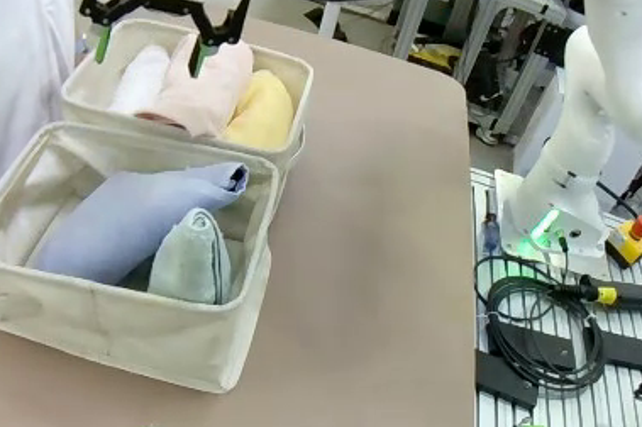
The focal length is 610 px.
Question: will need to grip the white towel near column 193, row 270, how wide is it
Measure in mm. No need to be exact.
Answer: Close to 61 mm.

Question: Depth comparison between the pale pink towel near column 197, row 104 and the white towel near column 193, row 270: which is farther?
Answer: My answer is the pale pink towel.

